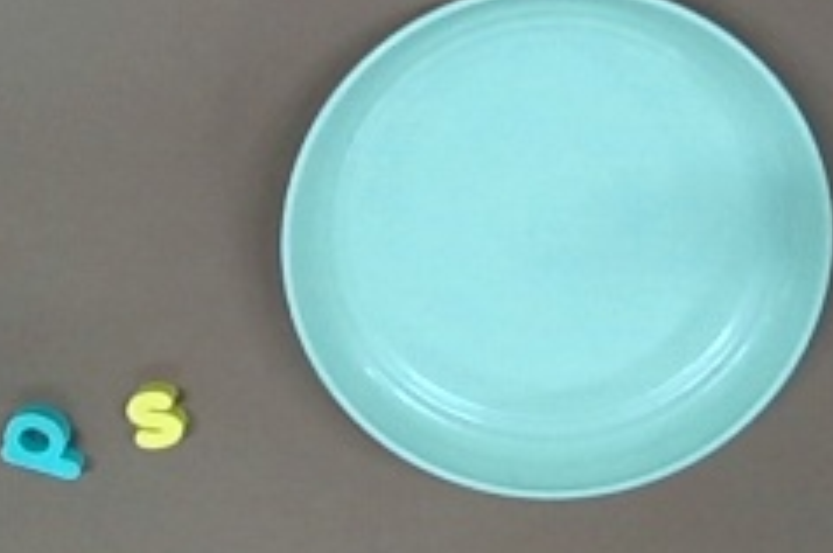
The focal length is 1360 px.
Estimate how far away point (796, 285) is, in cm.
49.5
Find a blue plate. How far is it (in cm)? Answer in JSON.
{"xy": [554, 246], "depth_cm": 50.8}
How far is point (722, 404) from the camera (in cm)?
51.1
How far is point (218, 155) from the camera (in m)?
0.500
